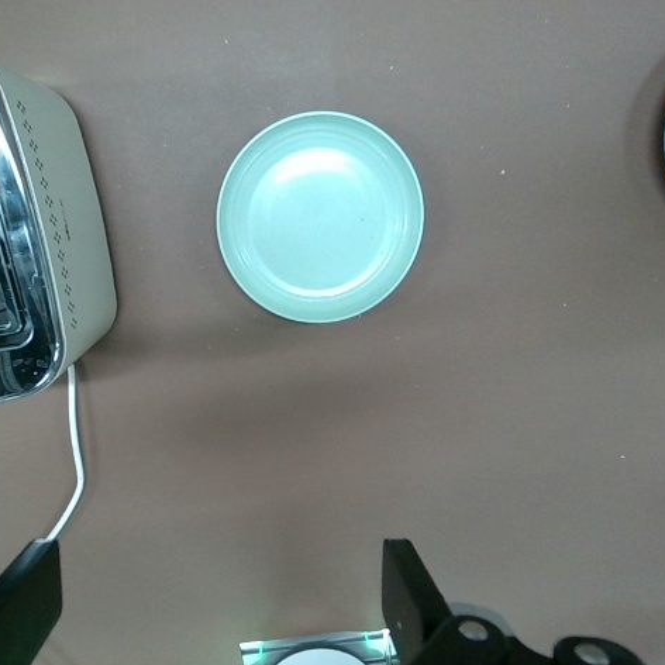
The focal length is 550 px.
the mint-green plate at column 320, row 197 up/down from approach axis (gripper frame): 0.172 metres up.
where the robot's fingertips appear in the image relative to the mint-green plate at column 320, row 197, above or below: Below.
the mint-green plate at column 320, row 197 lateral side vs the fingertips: Right.
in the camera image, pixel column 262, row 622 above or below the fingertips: Below.
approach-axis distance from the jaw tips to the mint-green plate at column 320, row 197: 0.387 metres.
